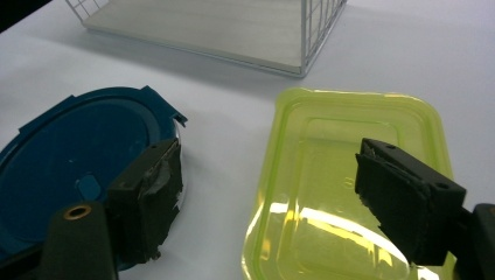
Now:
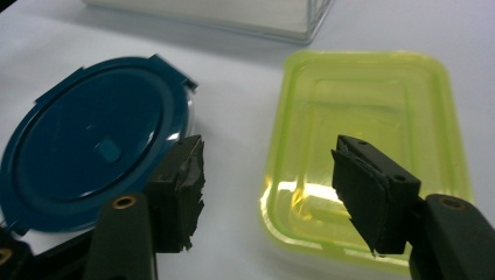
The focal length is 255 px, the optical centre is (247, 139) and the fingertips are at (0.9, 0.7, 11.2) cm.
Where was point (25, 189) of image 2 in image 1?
out of view
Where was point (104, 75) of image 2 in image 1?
[93, 105]
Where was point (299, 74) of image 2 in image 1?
[291, 110]
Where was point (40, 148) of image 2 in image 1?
[14, 184]
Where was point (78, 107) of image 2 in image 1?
[62, 139]
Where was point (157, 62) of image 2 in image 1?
[147, 94]
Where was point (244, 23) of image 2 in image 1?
[239, 55]
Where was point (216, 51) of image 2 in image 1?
[211, 81]
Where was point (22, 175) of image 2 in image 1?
out of view
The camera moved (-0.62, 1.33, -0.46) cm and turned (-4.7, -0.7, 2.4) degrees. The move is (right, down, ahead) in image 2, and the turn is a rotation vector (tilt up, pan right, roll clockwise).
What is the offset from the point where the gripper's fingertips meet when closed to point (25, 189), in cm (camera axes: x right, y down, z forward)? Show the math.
Same point in image 1: out of view, so can't triangulate
Depth by eye: about 18.0 cm
Right of the camera: about -15.9 cm
Down from the camera: about 3.6 cm
Offset = (right, down, depth) - fingertips = (-15.9, 3.6, 18.0) - (0.9, 0.7, 11.2) = (-16.8, 2.9, 6.8) cm
Is that point where the fingertips would close? no
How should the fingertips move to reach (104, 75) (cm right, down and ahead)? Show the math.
Same point in image 1: (93, 105)
Lens distortion: small
With the camera's turn undone = (93, 105) rotated by (4.7, 0.7, -2.4) degrees = (93, 90)
Parallax in y = 90 - 75 = 15 px
Pixels from centre = 90 - 139 = -49 px
Depth = (focal length * move down - pixels from centre * move ahead) / parallax = (255 * 1.33 - (-49) * (-0.46)) / 15 = (339.15 - 22.54) / 15 = 316.61 / 15 = 21.1 cm
Right of the camera = (x - centre x) * depth / focal length = (104 - 247) * 21.1 / 255 = -11.8 cm
Down from the camera = (y - centre y) * depth / focal length = (75 - 139) * 21.1 / 255 = -5.3 cm
Offset = (right, down, depth) - fingertips = (-11.8, -5.3, 21.1) - (0.9, 0.7, 11.2) = (-12.7, -6.0, 9.9) cm
Is that point where the fingertips would close? no
